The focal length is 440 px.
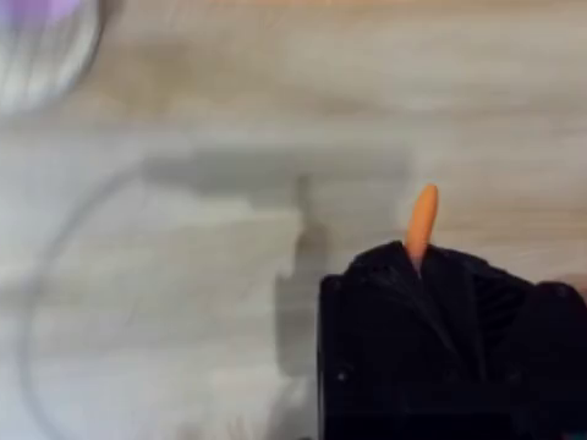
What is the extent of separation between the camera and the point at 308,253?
11.16 inches

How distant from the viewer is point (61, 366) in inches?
10.60

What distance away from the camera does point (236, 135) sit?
0.280 meters

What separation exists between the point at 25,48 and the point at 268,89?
140 millimetres

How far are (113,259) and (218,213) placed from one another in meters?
0.068

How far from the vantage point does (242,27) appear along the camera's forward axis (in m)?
0.280

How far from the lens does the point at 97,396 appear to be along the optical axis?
0.270 m

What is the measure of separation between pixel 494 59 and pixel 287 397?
26.0cm

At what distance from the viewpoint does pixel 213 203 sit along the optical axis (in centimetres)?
27.8

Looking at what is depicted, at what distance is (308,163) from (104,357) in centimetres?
17.2

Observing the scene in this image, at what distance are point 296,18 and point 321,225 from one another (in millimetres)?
131

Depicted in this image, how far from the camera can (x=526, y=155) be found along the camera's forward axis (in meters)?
0.297

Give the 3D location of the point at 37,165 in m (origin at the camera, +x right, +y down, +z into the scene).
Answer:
(-0.151, -0.032, 0.269)

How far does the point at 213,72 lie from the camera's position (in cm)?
27.8

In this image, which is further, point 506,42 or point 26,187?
point 506,42

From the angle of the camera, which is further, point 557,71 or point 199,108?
point 557,71

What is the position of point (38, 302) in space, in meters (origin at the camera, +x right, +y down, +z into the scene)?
(-0.150, 0.049, 0.269)

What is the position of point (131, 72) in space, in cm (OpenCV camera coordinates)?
(-9.8, -8.9, 27.4)

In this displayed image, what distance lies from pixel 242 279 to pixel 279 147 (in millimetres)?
86

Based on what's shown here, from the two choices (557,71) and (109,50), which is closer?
(109,50)

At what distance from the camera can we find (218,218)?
27.9 cm
